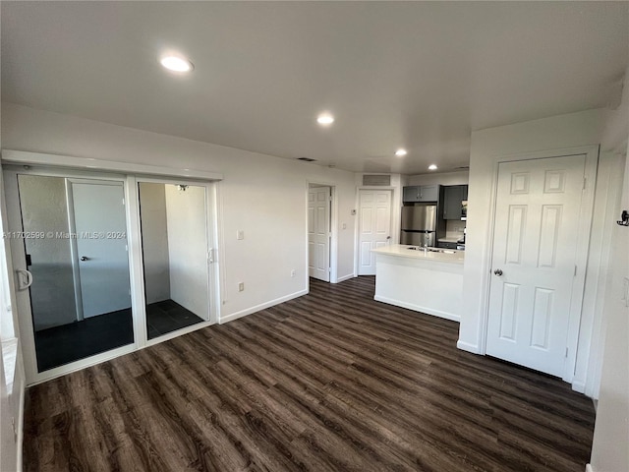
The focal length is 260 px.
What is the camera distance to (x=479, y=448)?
1739 mm

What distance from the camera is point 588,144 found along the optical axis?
7.25ft

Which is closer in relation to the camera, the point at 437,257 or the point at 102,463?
the point at 102,463

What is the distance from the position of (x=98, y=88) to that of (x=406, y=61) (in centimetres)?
209

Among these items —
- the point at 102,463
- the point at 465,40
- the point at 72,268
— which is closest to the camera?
the point at 465,40

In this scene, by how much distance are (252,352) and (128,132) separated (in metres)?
2.67

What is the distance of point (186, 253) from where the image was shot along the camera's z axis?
370 centimetres

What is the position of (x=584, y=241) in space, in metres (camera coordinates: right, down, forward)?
(2.33, 0.05, 2.25)

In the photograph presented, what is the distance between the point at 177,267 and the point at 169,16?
324 centimetres

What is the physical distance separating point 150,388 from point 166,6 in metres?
2.75

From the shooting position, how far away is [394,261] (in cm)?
428

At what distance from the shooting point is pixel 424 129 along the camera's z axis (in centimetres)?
277

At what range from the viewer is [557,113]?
7.41 feet

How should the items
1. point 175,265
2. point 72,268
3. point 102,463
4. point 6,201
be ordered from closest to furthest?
point 102,463 → point 6,201 → point 72,268 → point 175,265

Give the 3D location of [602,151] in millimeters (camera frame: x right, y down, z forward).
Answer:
(2379, -693, 2154)

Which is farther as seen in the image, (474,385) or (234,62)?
(474,385)

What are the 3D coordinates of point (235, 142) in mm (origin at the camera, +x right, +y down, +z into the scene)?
(-986, -1170, 3256)

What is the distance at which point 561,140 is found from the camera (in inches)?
91.0

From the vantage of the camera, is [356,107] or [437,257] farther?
[437,257]

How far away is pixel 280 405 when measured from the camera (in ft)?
6.97

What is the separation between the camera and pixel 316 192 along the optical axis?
5699mm

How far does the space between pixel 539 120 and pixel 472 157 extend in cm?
59

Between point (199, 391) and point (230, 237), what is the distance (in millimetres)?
1929
